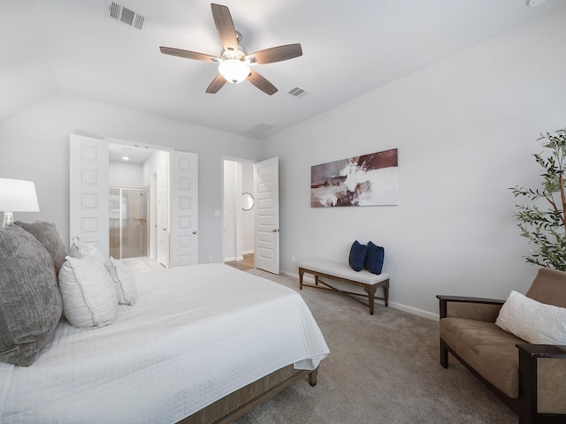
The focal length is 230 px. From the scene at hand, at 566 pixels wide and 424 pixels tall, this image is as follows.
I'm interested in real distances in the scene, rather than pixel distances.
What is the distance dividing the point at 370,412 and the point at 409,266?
1.85 metres

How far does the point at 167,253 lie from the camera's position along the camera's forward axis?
4184 millimetres

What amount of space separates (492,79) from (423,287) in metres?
2.27

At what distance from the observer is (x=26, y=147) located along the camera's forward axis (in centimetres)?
305

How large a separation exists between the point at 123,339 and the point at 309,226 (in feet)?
11.0

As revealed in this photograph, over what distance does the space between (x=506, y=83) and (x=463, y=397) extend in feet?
8.83

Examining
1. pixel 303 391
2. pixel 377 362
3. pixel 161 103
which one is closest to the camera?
pixel 303 391

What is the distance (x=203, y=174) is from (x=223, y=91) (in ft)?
5.66

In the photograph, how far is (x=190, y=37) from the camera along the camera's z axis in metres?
2.19

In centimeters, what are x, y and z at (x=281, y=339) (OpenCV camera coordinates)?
(-1, 80, 147)

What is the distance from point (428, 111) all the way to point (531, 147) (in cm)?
100

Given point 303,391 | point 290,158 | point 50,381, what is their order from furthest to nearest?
1. point 290,158
2. point 303,391
3. point 50,381

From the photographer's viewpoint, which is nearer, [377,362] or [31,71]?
[377,362]

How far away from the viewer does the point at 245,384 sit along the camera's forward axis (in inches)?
51.4

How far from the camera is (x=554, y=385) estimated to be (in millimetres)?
1146

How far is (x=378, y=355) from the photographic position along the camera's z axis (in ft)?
6.62

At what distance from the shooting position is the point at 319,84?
3039 mm

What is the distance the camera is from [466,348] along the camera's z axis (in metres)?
1.53

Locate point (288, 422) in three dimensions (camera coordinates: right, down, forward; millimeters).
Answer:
(33, 1223, 1361)

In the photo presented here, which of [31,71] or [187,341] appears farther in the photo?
[31,71]

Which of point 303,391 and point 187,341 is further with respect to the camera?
point 303,391

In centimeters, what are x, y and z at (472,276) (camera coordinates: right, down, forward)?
(196, 67, 243)

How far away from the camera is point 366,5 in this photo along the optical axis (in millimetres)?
1880
